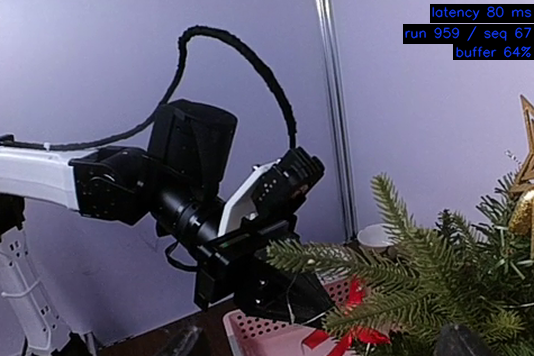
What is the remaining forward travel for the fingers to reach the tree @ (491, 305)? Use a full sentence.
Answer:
Moving straight along its axis, the tool tip reaches the level of the tree @ (491, 305) after 7.1cm.
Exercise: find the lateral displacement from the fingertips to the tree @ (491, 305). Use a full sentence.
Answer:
The off-center distance of the tree @ (491, 305) from the gripper centerline is 9.5cm to the right.
